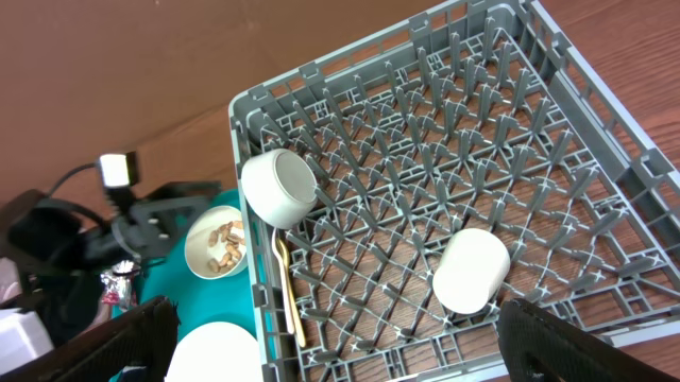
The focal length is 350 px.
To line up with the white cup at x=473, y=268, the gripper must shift right.
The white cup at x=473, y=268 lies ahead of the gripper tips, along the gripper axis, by two hundred fifteen millimetres.
